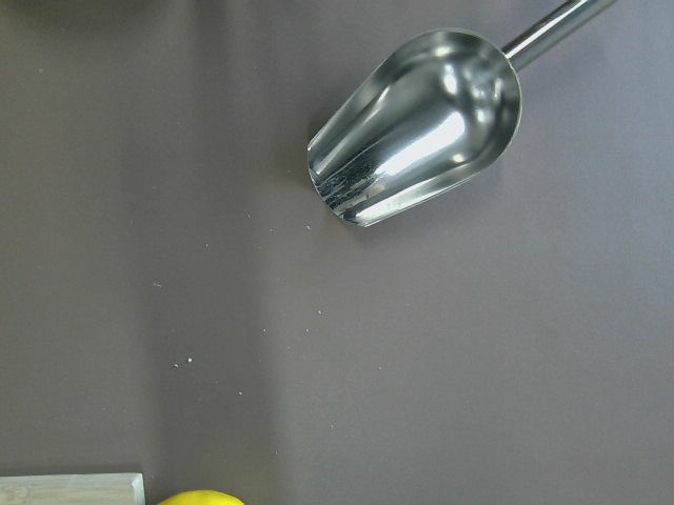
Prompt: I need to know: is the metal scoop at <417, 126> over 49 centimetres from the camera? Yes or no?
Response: no

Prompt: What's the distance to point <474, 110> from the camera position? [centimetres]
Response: Roughly 32.5 centimetres.

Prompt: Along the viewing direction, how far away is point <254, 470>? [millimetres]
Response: I'd say 365 millimetres.

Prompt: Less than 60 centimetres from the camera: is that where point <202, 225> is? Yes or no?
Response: yes

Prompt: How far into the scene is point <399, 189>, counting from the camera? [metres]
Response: Around 0.330 metres.

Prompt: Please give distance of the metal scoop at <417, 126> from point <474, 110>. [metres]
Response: Around 0.039 metres, point to point.

